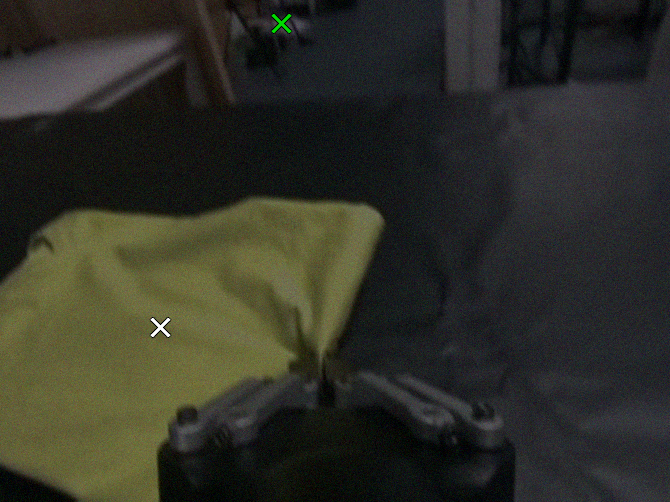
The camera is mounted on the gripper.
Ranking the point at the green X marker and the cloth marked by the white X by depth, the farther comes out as the point at the green X marker.
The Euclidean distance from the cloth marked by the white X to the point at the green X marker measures 449.9 centimetres.
